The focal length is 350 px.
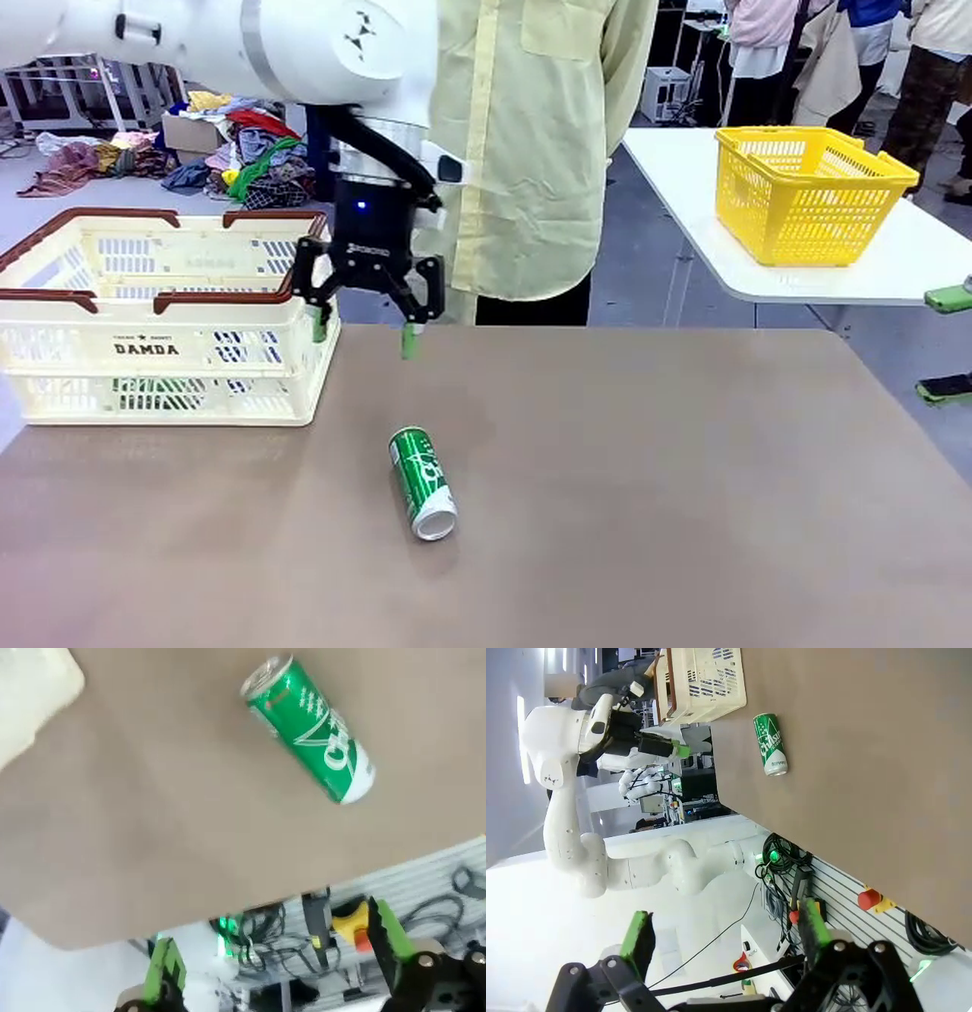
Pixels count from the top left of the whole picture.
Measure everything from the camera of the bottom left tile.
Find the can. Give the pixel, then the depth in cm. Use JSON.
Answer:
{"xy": [309, 727], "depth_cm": 25.1}

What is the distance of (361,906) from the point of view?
2.192ft

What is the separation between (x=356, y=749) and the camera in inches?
10.69

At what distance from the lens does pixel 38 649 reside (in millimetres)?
223

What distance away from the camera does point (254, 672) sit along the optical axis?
0.884ft

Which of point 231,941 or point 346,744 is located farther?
point 231,941

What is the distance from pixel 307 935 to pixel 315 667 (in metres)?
0.557

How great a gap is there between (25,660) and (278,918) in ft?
1.947

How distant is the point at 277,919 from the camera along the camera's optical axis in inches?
26.08

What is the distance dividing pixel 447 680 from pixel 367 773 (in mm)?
122

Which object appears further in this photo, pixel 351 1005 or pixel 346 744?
pixel 351 1005

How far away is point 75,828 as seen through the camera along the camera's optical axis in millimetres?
386

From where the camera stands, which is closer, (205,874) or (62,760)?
(62,760)

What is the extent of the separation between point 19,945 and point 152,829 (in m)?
1.271

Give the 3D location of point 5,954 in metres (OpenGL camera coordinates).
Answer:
(-0.983, -0.502, -1.142)

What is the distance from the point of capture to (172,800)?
1.178 feet

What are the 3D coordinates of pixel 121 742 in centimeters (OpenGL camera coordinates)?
(-11.7, 8.4, -31.5)

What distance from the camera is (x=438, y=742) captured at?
0.305 meters
